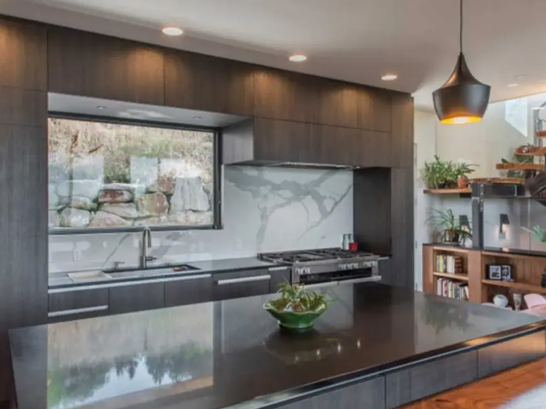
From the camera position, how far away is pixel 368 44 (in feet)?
11.6

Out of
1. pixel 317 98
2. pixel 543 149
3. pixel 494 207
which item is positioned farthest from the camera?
pixel 494 207

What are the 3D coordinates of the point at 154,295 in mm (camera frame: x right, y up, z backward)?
(-914, -706, -3344)

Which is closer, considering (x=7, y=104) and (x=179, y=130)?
(x=7, y=104)

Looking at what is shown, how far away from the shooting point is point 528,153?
19.5 feet

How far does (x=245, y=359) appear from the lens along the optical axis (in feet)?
5.05

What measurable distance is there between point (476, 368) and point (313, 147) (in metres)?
2.83

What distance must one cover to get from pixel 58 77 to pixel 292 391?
268 centimetres

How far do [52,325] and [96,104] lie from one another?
1.94 m

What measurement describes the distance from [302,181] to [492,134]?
12.0ft

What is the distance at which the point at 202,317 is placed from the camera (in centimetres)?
209

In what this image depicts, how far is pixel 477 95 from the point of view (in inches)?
81.4

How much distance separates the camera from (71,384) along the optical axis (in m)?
1.29

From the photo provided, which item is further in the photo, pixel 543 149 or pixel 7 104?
pixel 543 149

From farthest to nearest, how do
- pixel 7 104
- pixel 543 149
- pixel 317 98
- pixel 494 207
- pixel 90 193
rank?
1. pixel 494 207
2. pixel 543 149
3. pixel 317 98
4. pixel 90 193
5. pixel 7 104

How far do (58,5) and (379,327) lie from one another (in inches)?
104

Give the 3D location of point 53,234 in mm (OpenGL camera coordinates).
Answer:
(-1764, -237, -3435)

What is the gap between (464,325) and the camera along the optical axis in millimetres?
2039

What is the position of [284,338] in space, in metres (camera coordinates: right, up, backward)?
(0.05, -0.55, -1.80)

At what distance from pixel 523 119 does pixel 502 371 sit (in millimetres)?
6521

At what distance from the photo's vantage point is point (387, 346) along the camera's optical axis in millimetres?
1699

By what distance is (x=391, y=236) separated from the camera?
4977mm

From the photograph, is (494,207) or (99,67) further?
(494,207)
